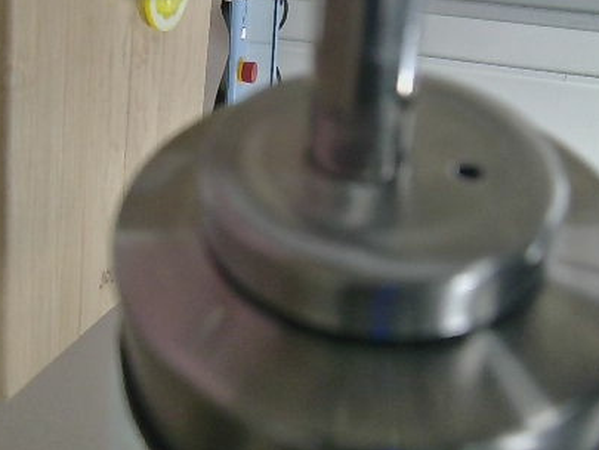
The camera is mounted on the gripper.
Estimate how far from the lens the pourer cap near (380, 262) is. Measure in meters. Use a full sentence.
Relative to the camera, the pourer cap near (380, 262) sits at a depth of 0.099 meters.
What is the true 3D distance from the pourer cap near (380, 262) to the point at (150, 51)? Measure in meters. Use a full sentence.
The direct distance between the pourer cap near (380, 262) and the point at (150, 51) works out to 0.311 meters.
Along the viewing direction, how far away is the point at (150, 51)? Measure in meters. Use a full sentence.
Measured from the camera, the point at (150, 51) is 0.377 meters away.
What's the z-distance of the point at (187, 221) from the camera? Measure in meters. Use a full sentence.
The distance between the lens and the point at (187, 221) is 0.119 meters.
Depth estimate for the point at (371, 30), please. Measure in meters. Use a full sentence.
The distance between the lens and the point at (371, 30) is 0.095 meters.
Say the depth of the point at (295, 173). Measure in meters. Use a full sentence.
From where the picture was taken, the point at (295, 173) is about 0.114 meters away.
